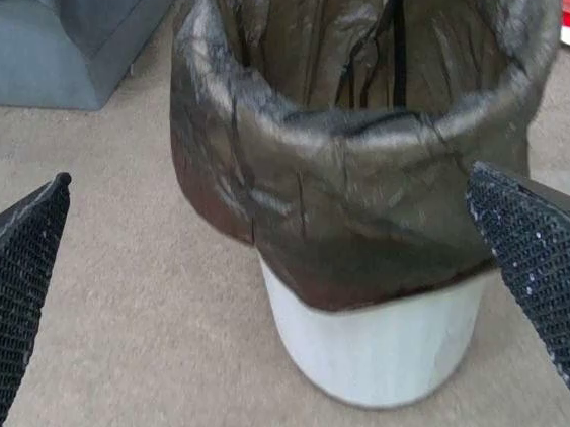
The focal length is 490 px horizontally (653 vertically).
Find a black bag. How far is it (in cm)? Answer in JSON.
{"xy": [368, 54], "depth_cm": 51.7}
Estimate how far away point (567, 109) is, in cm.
63.2
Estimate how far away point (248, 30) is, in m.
0.470
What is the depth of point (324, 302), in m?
0.354
